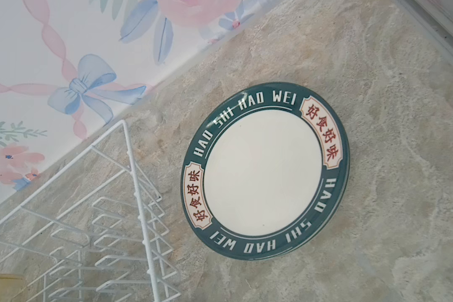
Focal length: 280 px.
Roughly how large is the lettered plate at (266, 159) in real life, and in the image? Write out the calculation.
True size ≈ 19.4 cm
Edges: (199, 237), (330, 107)
Size in the image = √((330 − 199)² + (237 − 107)²) = 185 px
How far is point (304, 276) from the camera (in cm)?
28.4
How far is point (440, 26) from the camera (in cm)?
34.9
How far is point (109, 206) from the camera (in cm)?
47.1
